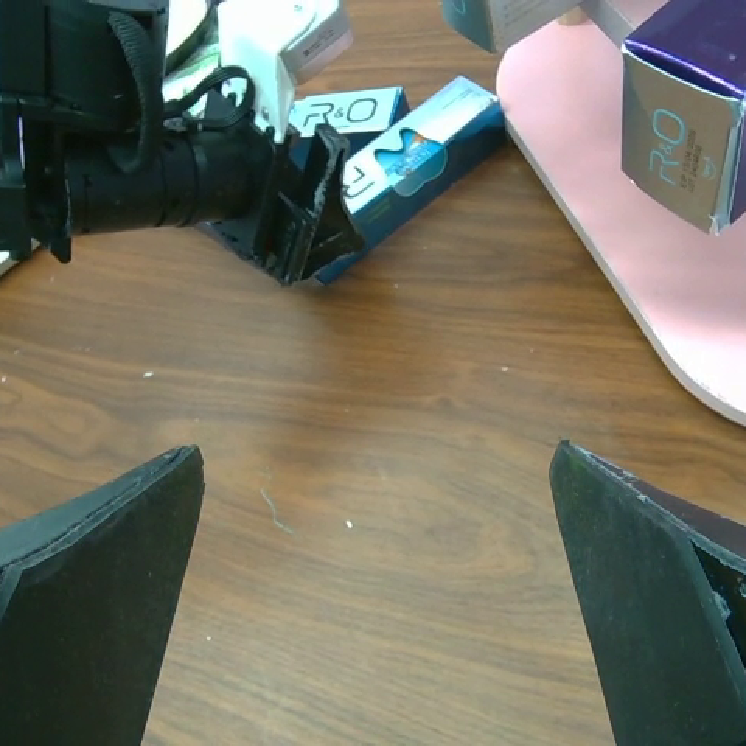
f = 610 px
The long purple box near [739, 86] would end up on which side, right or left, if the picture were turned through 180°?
left
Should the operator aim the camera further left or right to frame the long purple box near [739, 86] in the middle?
right
